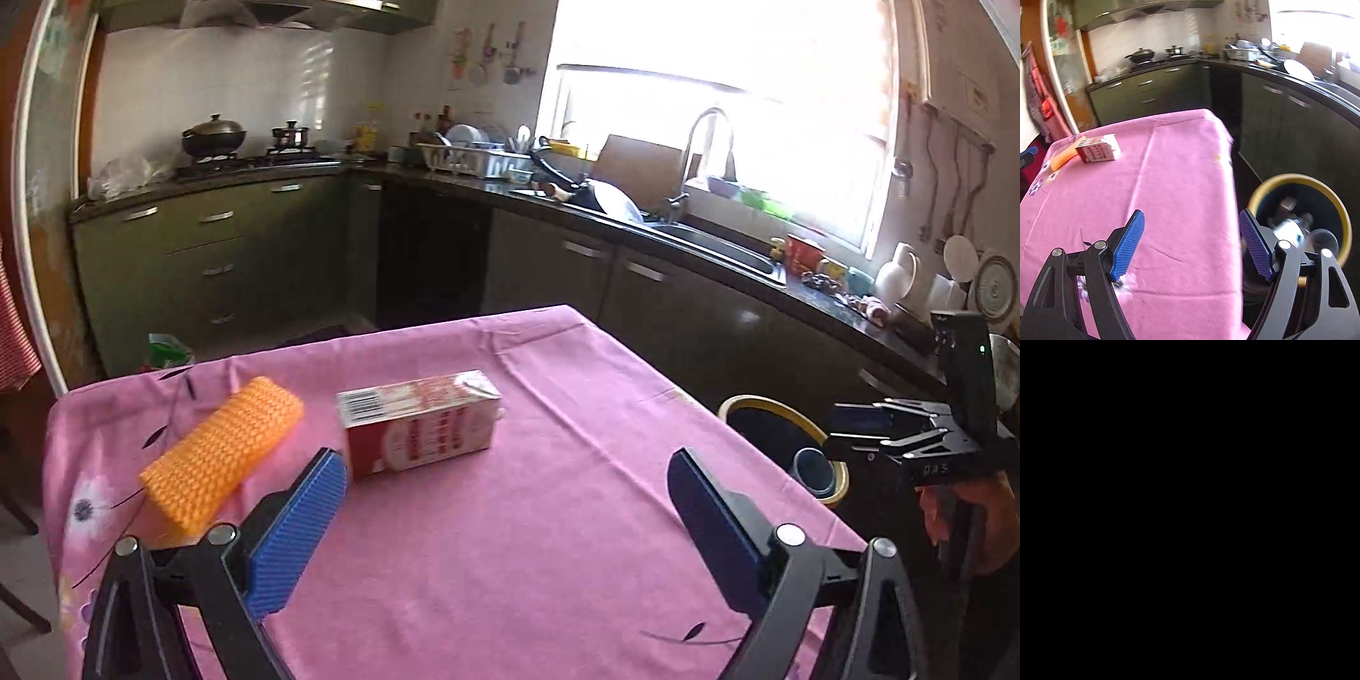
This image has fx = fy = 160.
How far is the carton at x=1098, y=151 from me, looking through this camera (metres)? Maybe 0.34 m.
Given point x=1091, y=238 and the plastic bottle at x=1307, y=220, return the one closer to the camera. Point x=1091, y=238 is closer to the camera.
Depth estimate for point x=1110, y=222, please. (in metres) Approximately 0.22 m.
